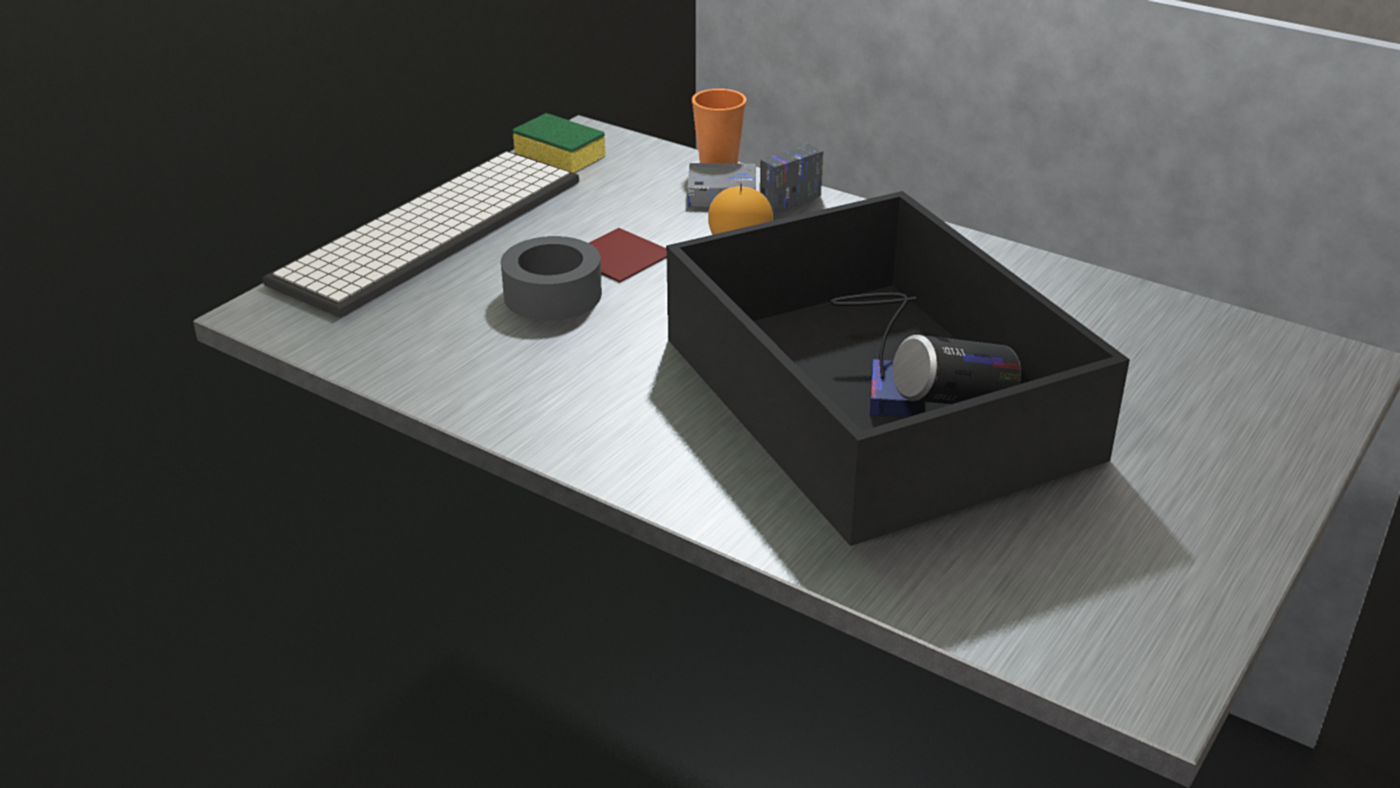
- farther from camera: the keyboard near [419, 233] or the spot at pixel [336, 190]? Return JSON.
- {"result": "spot at pixel [336, 190]"}
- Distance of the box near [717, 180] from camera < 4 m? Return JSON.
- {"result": true}
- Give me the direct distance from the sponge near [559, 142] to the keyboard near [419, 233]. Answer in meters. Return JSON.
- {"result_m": 0.28}
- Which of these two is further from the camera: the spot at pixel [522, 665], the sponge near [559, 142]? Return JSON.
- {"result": "spot at pixel [522, 665]"}
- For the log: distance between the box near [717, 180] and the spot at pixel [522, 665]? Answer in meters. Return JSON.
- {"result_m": 0.99}
